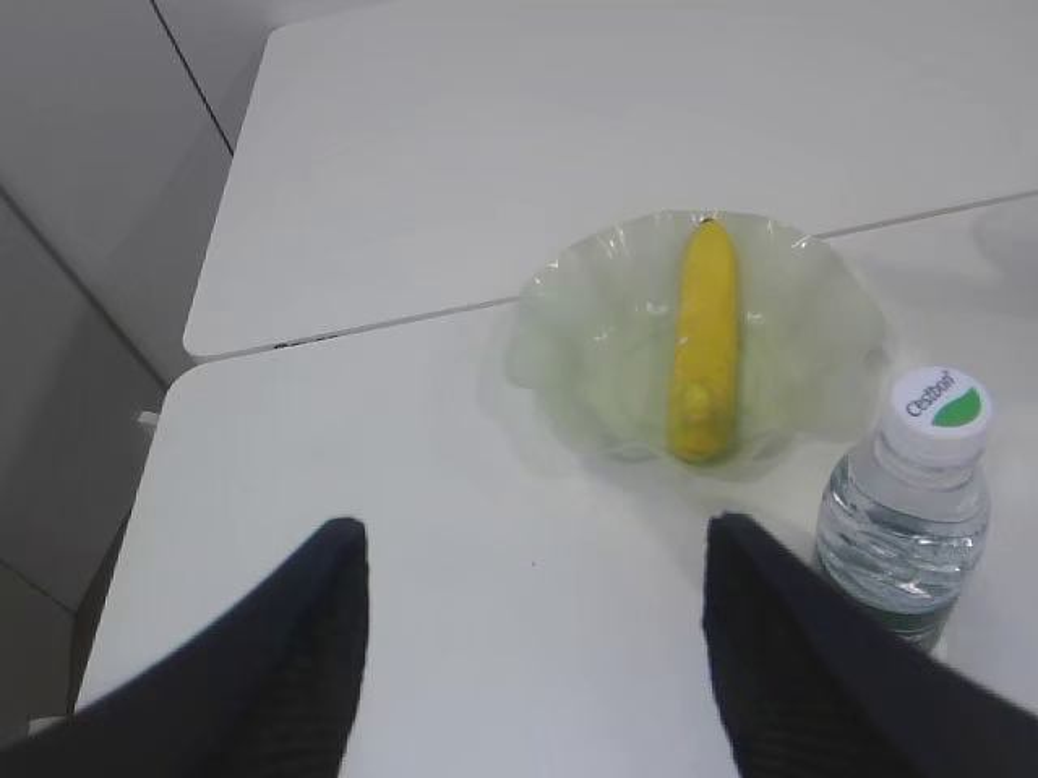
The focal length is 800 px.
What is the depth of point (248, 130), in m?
0.85
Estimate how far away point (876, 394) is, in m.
0.48
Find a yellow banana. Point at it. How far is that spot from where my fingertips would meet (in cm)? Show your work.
Where the fingertips would meet: pixel (537, 599), depth ≈ 12.0 cm
Yellow banana: pixel (701, 397), depth ≈ 38.9 cm
Forward = object depth - fingertip depth = 38.9 - 12.0 = 26.9 cm
Right of the fingertips ≈ 8.6 cm
Down from the fingertips ≈ -1.9 cm
Total distance = √(forward² + right² + down²) = √(26.9² + 8.6² + (-1.9)²) = 28.3 cm
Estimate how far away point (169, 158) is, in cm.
114.0
